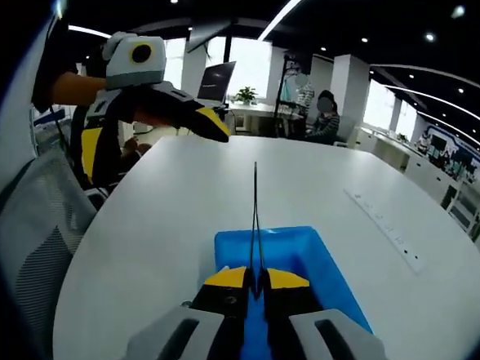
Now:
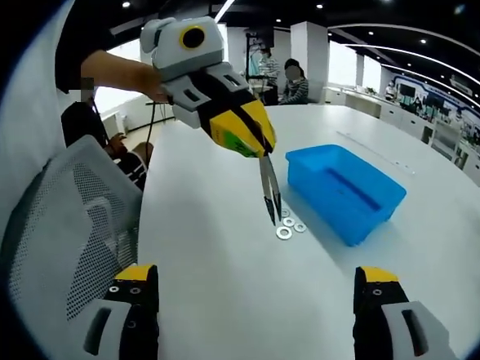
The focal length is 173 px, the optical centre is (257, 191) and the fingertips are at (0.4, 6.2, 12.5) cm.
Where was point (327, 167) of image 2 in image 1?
[293, 254]
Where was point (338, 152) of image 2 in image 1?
[309, 238]
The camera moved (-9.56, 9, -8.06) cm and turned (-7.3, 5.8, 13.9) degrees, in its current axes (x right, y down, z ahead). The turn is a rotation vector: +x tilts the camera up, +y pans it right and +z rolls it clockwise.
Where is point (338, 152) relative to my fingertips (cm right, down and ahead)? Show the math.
Match in image 1: (309, 238)
Lens distortion: too large to triangulate
Estimated depth ~ 29.3 cm
Right of the camera ~ 15.1 cm
Down from the camera ~ -7.3 cm
From the fingertips = (right, down, depth) - fingertips = (15.1, -7.3, 29.3) - (0.4, 6.2, 12.5) = (14.7, -13.5, 16.8) cm
Is that point where the fingertips would close? no
